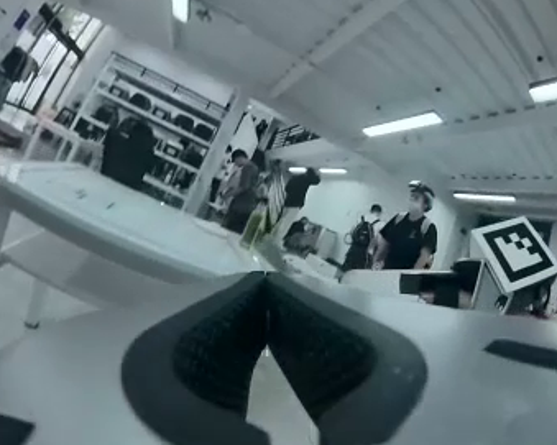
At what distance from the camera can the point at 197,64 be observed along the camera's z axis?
11.851 feet

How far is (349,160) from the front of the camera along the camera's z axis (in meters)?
5.400

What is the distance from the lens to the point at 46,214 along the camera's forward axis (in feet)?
1.333

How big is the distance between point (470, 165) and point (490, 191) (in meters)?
0.827

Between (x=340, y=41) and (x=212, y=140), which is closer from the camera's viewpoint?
(x=340, y=41)

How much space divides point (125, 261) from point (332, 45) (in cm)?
274.0

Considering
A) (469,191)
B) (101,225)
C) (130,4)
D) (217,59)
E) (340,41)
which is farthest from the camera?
(469,191)

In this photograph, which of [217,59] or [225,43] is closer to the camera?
[225,43]

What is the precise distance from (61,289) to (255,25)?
323.1cm

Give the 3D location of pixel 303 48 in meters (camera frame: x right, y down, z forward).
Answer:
(0.346, -2.155, 2.591)

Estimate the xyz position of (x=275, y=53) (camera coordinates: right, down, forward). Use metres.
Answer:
(-0.021, -2.320, 2.891)

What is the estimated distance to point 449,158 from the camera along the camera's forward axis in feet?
12.669

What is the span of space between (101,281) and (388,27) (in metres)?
2.788

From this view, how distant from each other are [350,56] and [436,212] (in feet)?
12.056

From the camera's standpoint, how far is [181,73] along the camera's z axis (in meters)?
6.270

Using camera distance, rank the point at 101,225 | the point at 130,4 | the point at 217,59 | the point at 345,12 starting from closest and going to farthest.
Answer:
the point at 101,225
the point at 345,12
the point at 130,4
the point at 217,59

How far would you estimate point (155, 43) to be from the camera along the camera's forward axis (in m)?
3.293

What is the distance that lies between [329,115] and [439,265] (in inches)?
149.30

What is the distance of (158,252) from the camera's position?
51.2 centimetres

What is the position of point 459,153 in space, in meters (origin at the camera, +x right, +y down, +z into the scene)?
(3.034, -0.974, 3.556)

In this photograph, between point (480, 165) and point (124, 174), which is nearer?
point (124, 174)

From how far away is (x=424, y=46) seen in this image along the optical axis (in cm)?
183.1

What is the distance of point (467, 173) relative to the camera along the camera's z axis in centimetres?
411.8
